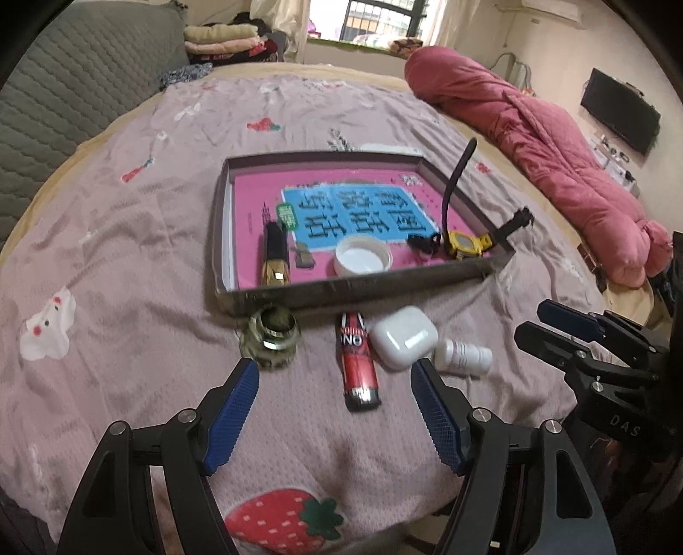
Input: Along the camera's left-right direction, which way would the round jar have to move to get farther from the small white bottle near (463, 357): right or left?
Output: Left
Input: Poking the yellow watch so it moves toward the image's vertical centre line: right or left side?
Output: Right
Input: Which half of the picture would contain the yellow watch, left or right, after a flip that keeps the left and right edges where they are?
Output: Right
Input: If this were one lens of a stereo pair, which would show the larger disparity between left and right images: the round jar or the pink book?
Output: The round jar
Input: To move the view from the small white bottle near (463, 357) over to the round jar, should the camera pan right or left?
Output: Left
